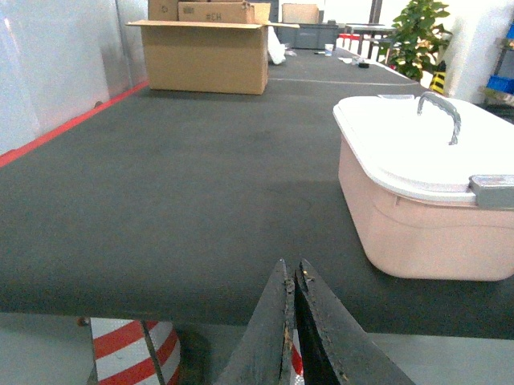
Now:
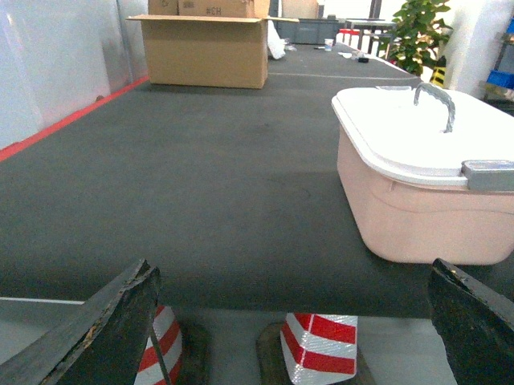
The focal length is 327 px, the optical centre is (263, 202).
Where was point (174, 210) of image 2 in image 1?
[172, 221]
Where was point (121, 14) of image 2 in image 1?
[121, 20]
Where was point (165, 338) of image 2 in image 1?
[163, 348]
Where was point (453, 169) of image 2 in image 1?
[460, 185]
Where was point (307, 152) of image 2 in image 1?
[307, 161]
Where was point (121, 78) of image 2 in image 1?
[120, 83]
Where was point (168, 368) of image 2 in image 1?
[165, 379]
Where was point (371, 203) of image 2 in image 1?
[374, 217]
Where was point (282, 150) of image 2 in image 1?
[282, 158]
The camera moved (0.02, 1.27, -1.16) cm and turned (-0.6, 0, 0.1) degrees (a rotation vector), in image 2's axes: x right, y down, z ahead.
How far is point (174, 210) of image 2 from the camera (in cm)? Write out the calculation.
Same point in image 1: (172, 221)
Lens distortion: small
With the camera's turn undone = (172, 221) rotated by (0.6, 0, -0.1) degrees = (172, 218)
Shift in y = 218 - 210 = 8 px, too small to triangulate
Depth: about 53.1 cm
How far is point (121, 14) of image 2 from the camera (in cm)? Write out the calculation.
Same point in image 1: (121, 20)
Lens distortion: small
With the camera's turn undone = (121, 20) rotated by (0.6, 0, -0.1) degrees = (120, 16)
Shift in y = 16 - 14 = 2 px, too small to triangulate
Depth: about 124.9 cm
